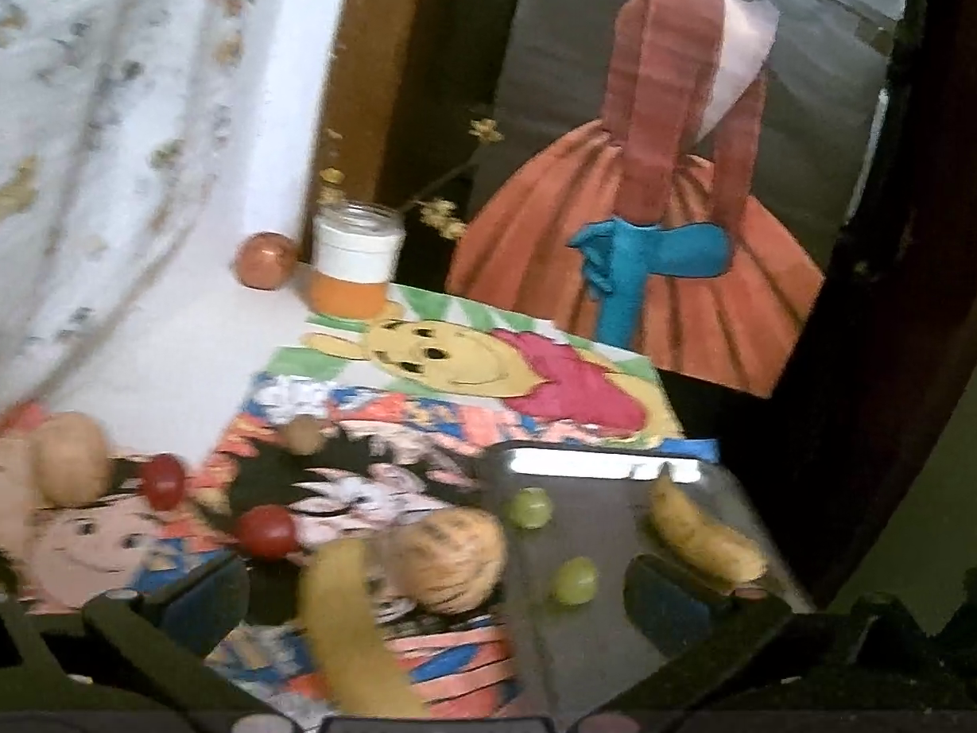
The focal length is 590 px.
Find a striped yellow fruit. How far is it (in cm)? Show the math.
Location: (450, 560)
Edge pixels: (392, 557), (504, 563)
Size in pixels = √((504 − 392)² + (563 − 557)²) = 112 px
Actual size ≈ 5.7 cm
Distance from the camera = focal length × actual size ÷ size in pixels = 590 × 5.7 ÷ 112 = 30.0 cm
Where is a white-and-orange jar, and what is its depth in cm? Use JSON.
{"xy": [354, 262], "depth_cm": 55.4}
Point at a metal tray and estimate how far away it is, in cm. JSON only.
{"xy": [597, 525], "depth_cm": 38.3}
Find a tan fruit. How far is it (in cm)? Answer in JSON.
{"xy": [68, 457], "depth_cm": 27.4}
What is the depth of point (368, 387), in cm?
45.8
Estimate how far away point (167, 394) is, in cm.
40.7
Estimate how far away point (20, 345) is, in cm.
28.4
